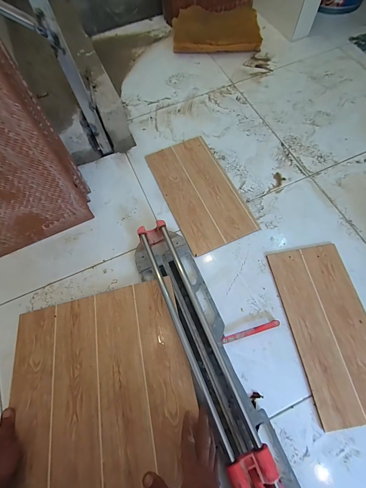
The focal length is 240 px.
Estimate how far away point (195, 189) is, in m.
0.746
